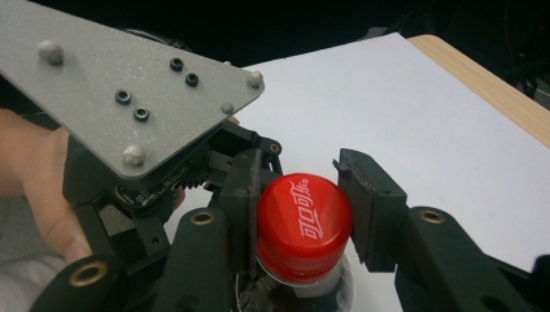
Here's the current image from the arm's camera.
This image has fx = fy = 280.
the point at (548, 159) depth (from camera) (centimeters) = 35.3
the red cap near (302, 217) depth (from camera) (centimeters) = 9.3
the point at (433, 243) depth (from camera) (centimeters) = 6.1
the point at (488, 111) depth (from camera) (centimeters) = 41.2
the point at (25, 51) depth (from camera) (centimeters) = 7.7
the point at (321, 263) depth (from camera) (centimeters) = 9.1
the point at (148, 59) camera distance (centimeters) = 9.1
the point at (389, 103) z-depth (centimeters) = 42.8
